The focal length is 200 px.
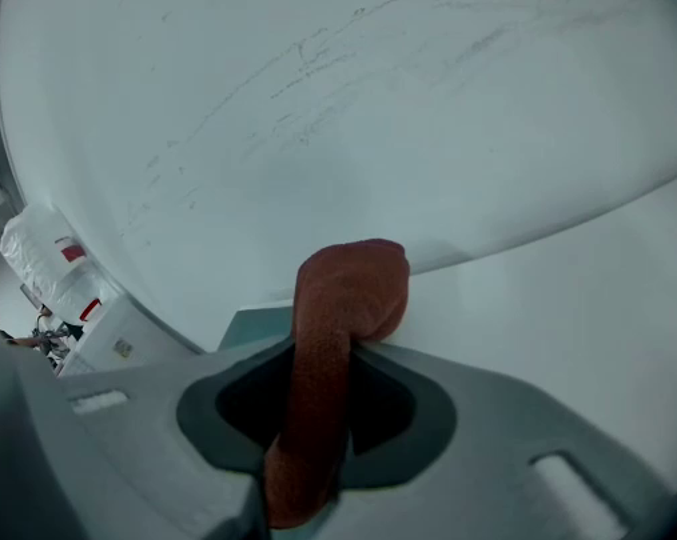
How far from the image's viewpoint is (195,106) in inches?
4.27

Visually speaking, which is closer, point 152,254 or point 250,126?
point 250,126

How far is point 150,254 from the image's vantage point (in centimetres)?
28.4

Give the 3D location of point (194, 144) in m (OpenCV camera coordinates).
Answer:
(-0.131, -0.113, 0.134)

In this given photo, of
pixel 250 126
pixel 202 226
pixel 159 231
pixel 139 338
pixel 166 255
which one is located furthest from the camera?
pixel 139 338

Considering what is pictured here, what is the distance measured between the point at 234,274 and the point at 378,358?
235 mm

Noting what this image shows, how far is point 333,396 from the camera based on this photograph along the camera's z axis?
0.300 feet

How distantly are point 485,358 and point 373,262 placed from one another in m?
0.090

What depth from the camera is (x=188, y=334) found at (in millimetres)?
602

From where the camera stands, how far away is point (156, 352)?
0.625 metres

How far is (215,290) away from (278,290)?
13.5 centimetres

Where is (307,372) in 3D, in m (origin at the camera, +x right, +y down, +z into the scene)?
(-0.014, 0.050, 0.093)

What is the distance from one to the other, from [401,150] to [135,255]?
51.7cm

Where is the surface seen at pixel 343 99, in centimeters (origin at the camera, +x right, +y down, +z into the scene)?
(0.6, -10.9, 10.3)

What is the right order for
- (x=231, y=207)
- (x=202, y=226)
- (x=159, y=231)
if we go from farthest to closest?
(x=159, y=231), (x=202, y=226), (x=231, y=207)

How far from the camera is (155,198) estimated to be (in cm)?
18.6

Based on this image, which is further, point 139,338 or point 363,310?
point 139,338

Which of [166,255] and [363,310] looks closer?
[363,310]

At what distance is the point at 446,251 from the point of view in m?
0.171

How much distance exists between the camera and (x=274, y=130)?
12.2cm

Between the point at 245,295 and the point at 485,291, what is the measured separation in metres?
0.292

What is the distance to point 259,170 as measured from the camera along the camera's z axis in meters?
0.146

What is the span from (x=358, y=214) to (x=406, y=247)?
0.053 meters
